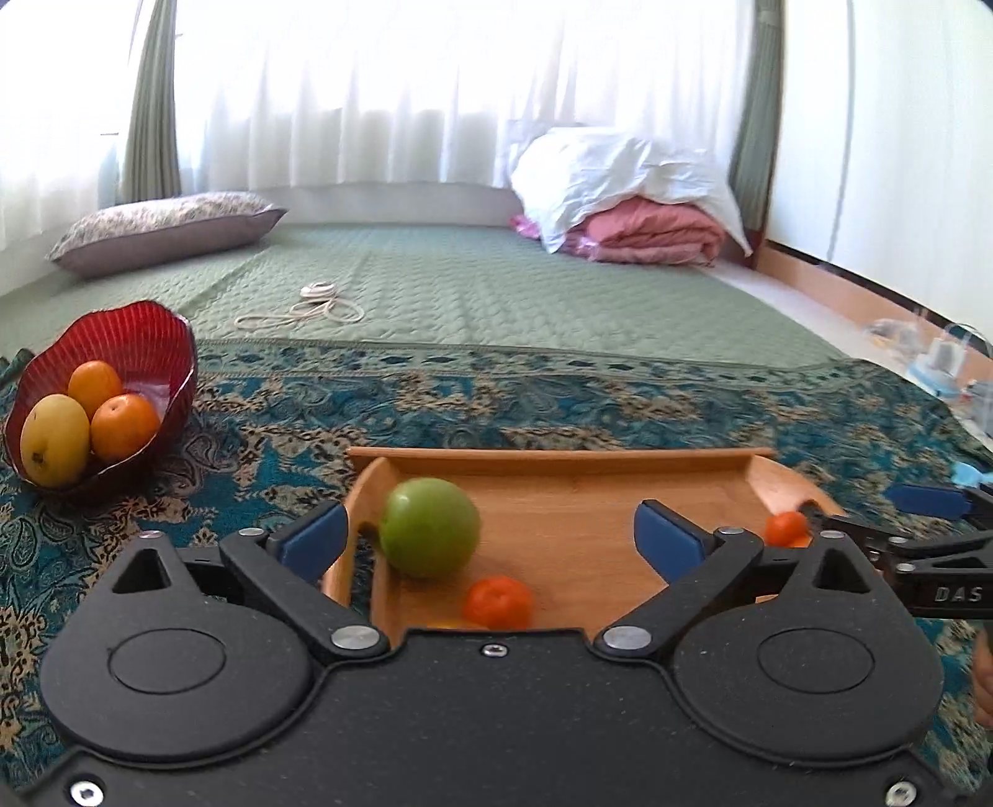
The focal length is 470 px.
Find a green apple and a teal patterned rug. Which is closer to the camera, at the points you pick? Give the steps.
Green apple: at (430, 528), depth ≈ 23.4 cm
Teal patterned rug: at (559, 404), depth ≈ 47.0 cm
Compare the depths: 23.4 < 47.0
Closer to the camera: green apple
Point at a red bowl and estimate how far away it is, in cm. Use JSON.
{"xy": [134, 336], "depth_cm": 35.8}
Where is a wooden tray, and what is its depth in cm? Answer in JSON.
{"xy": [578, 463], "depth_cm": 35.5}
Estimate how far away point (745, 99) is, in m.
1.365
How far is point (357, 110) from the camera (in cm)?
128.1
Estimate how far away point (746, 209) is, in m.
1.502
